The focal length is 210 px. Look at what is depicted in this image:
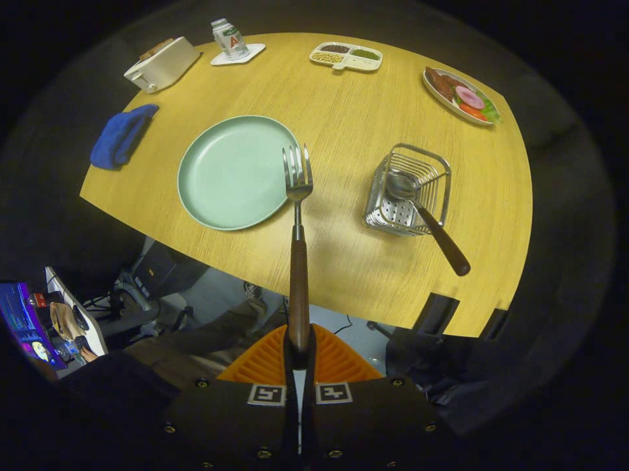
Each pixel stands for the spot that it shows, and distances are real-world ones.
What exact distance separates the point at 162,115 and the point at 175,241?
14.42 inches

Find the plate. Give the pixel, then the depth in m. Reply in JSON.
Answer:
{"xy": [232, 171], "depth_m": 0.309}

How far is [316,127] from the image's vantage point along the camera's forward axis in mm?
311

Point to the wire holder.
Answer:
[402,214]

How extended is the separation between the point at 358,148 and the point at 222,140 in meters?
0.225

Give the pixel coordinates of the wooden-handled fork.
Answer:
(299,216)

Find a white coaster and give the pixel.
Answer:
[253,52]

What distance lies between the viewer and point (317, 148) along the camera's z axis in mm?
309

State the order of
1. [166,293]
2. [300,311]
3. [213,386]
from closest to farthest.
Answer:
[213,386] → [300,311] → [166,293]

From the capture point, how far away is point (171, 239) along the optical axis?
31.5cm

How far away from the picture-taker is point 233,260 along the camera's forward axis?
0.306m

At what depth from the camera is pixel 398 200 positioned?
28.6cm

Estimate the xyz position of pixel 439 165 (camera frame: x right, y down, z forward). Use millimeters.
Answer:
(208, -134, 294)

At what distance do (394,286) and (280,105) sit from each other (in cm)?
39.6

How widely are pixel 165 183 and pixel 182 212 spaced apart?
8.6 centimetres

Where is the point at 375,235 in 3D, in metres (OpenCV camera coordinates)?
(0.087, 0.000, 0.295)

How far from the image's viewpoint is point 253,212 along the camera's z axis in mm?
299

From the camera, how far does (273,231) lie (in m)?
0.305

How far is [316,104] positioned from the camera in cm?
31.4

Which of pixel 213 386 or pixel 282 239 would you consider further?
pixel 282 239

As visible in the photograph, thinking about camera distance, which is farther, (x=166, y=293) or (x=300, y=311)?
(x=166, y=293)
